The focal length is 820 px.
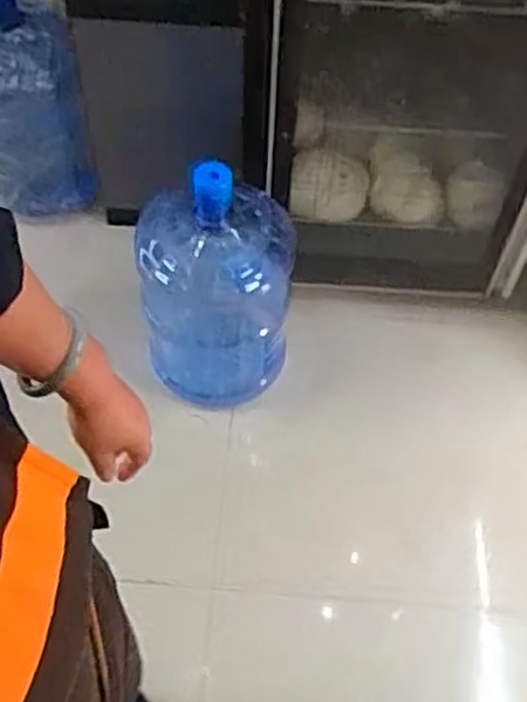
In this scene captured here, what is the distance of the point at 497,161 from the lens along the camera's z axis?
158.7cm

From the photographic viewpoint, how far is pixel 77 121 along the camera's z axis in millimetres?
1753

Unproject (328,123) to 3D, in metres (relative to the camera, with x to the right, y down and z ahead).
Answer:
(0.125, -0.435, 1.600)

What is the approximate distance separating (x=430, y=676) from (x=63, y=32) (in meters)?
1.423

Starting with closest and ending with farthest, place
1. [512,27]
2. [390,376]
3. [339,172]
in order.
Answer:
1. [512,27]
2. [339,172]
3. [390,376]

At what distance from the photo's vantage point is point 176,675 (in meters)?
1.441

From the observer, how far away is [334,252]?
5.798ft

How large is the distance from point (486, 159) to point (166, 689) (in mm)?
1150

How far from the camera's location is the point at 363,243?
174.4 cm

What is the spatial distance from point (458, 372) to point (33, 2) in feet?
3.750

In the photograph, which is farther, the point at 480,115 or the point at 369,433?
the point at 369,433

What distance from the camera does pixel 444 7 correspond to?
1432mm

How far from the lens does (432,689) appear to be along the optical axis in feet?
4.890

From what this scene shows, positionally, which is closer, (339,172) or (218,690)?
(218,690)

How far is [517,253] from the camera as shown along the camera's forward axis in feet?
5.606

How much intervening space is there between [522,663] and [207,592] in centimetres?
60.6

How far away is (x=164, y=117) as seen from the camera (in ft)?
5.574

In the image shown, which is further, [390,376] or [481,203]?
[390,376]

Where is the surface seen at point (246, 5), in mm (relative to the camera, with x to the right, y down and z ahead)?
(-30, -603, 1469)

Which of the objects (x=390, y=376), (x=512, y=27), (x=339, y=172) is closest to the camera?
(x=512, y=27)

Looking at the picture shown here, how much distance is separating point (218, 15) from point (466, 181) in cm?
56.4

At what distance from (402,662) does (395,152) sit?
0.984 meters

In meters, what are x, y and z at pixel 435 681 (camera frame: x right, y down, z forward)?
(0.322, 0.619, 1.498)
